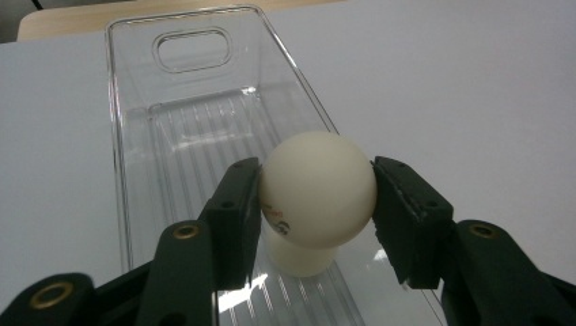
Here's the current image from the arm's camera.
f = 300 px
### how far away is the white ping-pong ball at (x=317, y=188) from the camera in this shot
7.0 centimetres

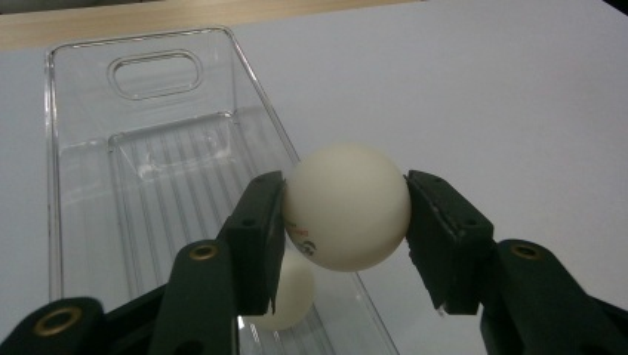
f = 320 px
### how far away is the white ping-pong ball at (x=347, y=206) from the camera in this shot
7.1 centimetres

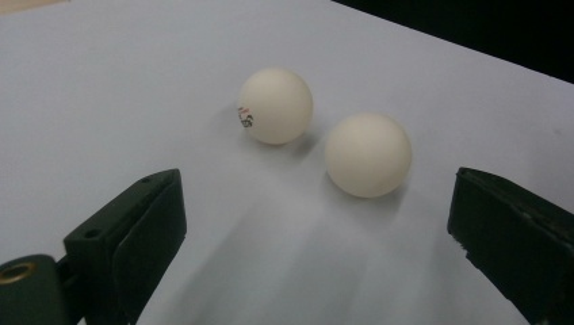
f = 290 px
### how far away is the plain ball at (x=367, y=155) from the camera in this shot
12.3 centimetres

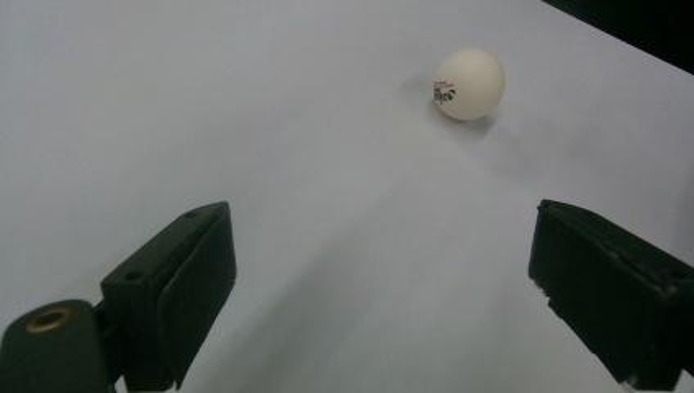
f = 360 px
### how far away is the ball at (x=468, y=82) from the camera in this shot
19.0 centimetres

